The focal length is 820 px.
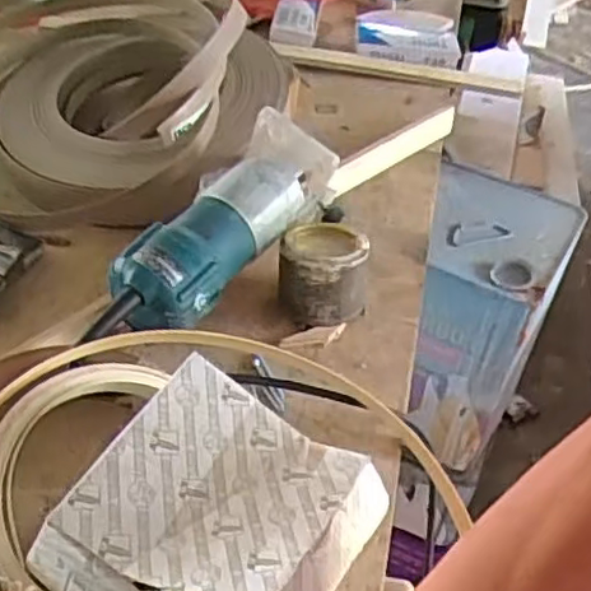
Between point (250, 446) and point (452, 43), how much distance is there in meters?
0.751

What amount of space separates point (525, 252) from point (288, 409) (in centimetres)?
52.7

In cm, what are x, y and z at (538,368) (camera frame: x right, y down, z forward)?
(50.6, 15.4, 174.6)

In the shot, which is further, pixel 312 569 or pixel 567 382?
pixel 567 382

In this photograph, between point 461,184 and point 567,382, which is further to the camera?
point 567,382

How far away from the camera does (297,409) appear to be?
24.20 inches

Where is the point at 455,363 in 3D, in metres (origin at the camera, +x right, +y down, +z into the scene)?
(0.203, 0.087, 1.058)

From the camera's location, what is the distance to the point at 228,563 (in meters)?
0.365

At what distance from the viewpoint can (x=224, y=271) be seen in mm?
629

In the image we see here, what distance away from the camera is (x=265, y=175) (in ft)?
2.207

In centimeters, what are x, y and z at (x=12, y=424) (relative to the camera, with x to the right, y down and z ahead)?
(-16.3, 7.4, 46.3)

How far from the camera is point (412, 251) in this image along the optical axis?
2.563 ft

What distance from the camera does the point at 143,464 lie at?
1.317 ft

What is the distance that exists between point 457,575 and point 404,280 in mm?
437

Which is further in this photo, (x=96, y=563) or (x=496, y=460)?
(x=496, y=460)

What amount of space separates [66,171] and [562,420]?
132.5 cm

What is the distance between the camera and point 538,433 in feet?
5.625

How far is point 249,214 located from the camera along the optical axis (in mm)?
655

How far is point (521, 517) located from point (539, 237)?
775 mm

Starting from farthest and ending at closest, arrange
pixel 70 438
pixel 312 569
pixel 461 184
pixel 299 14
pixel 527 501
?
pixel 461 184, pixel 299 14, pixel 70 438, pixel 312 569, pixel 527 501

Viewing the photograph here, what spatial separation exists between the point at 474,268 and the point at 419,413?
240 mm

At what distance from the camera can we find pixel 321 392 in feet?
1.983

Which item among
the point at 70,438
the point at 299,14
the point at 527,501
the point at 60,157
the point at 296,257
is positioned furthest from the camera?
the point at 299,14
